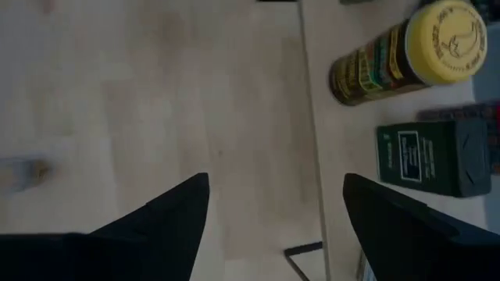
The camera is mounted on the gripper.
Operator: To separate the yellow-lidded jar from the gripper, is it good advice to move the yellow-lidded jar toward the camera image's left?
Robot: no
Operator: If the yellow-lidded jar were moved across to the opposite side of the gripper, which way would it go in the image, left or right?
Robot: left
